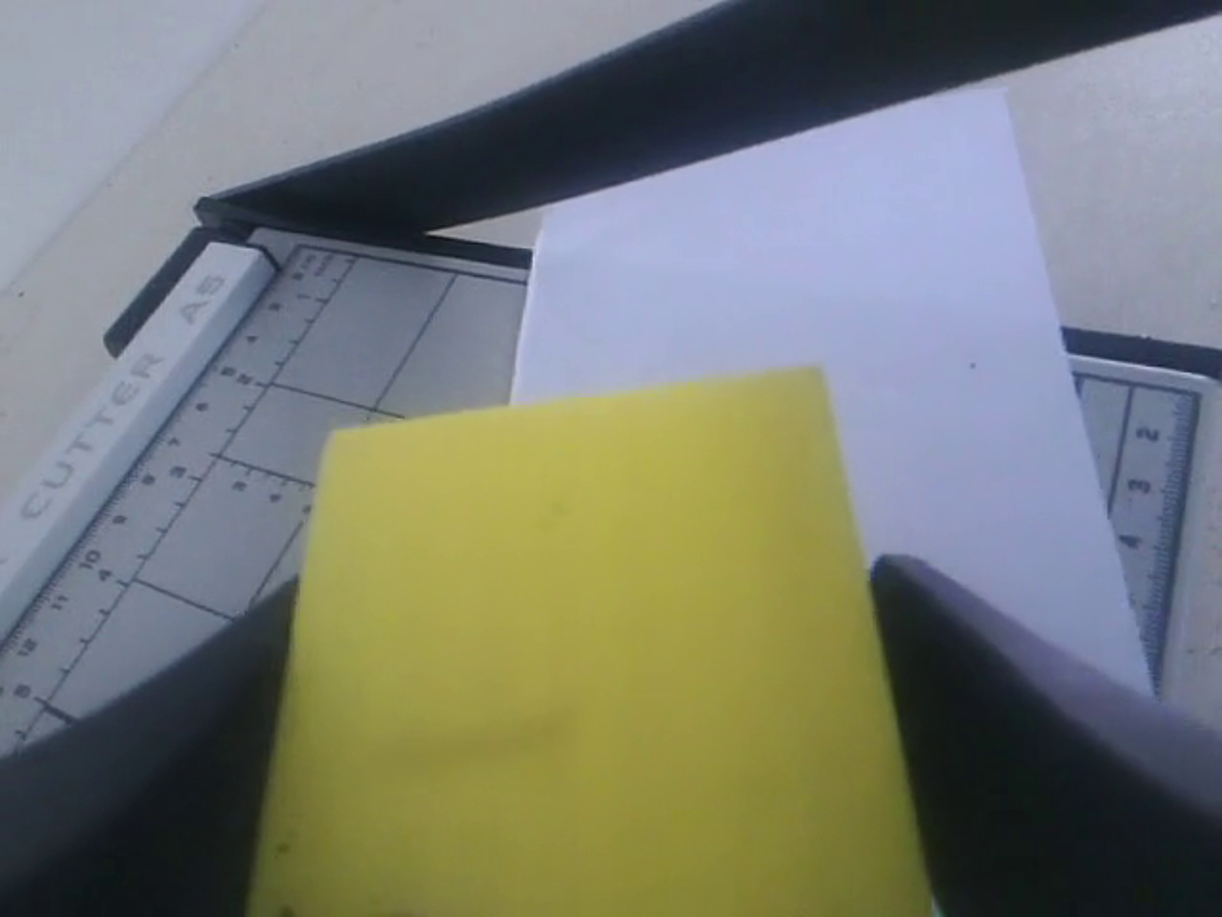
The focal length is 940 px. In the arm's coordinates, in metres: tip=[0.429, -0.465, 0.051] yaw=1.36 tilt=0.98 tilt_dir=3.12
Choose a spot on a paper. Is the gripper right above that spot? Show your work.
Paper: pixel (802, 287)
Where the gripper would land: (620, 667)
Error right in the picture ≈ 0.029 m
Error up in the picture ≈ 0.088 m
Picture right, in the arm's axes = (cos(yaw), sin(yaw)) = (cos(1.36), sin(1.36)) = (0.209, 0.978)
Picture up, in the arm's axes = (-sin(yaw), cos(yaw)) = (-0.978, 0.209)
Move = error right · picture right + error up · picture up = 0.029 · (0.209, 0.978) + 0.088 · (-0.978, 0.209) = (-0.080, 0.047) m
Goal = tip + move = (0.429, -0.465) + (-0.080, 0.047) = (0.349, -0.418) m
Length of the move = √((-0.080)² + 0.047²) = 0.093 m
Lined up (within 0.02 m)? 0.093 ≥ 0.02, so no
